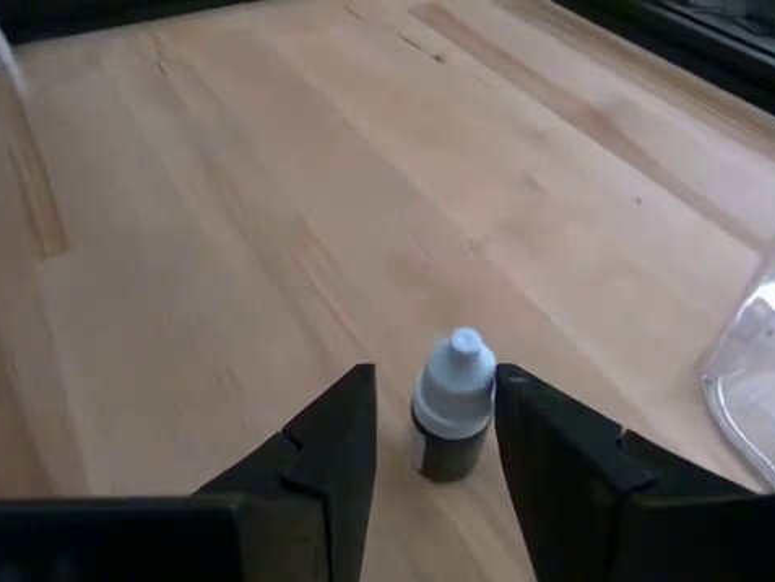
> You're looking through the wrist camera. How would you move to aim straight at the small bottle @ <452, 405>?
0.2 centimetres right and 0.3 centimetres down, then it's aligned.
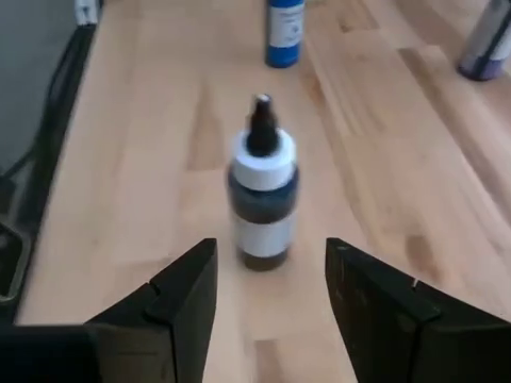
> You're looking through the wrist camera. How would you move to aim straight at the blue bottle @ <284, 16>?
2.5 centimetres right and 9.4 centimetres up, then it's aligned.
